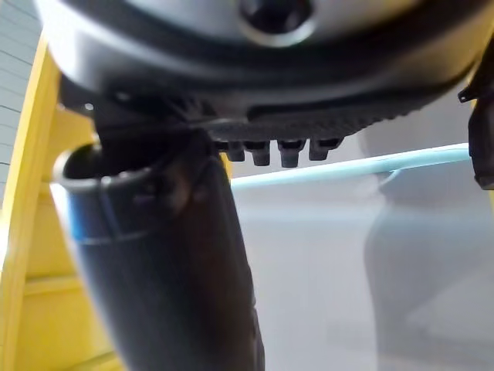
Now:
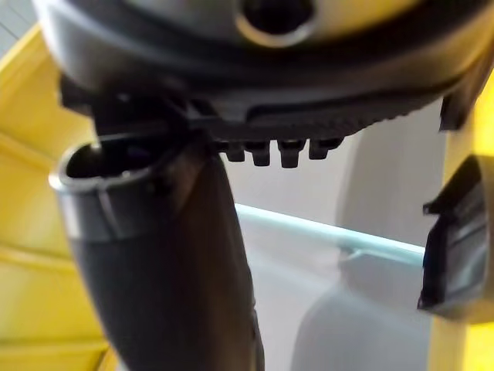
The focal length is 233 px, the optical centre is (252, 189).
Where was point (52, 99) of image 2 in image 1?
hidden
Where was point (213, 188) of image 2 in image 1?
on the gripper
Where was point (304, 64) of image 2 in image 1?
moved
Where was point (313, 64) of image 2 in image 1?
moved
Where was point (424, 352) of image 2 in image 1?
out of view
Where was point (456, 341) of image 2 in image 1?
out of view
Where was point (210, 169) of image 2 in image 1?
on the gripper
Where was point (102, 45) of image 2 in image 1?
on the gripper
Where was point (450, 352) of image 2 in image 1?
out of view
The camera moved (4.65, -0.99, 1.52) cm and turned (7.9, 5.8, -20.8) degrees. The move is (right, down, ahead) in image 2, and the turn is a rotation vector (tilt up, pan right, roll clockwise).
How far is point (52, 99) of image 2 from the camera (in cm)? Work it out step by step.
In image 1: hidden, so can't triangulate
Depth ≈ 11.1 cm
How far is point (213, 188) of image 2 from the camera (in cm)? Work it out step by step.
In image 1: it moves with the camera, so can't triangulate
Depth ≈ 5.4 cm
